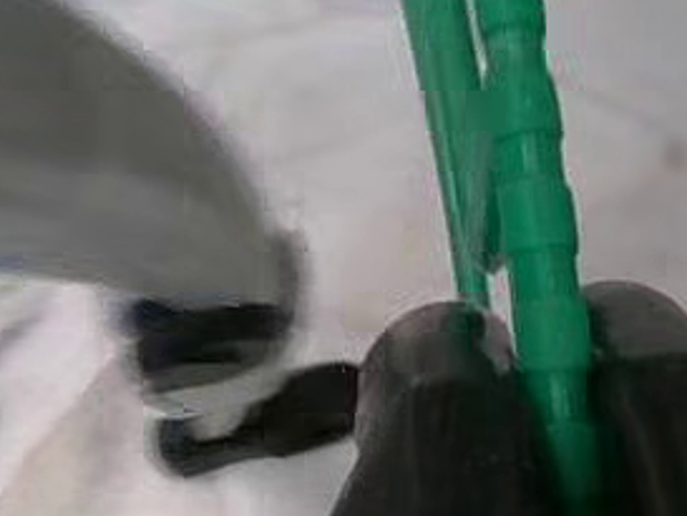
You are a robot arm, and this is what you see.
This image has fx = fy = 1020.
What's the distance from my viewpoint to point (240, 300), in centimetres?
48.6 centimetres
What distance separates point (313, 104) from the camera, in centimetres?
96.6 centimetres
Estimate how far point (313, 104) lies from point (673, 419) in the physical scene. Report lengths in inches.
36.0 inches
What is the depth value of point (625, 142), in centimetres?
91.9 centimetres
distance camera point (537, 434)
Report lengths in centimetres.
6.9 centimetres
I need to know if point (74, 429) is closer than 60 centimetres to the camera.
no
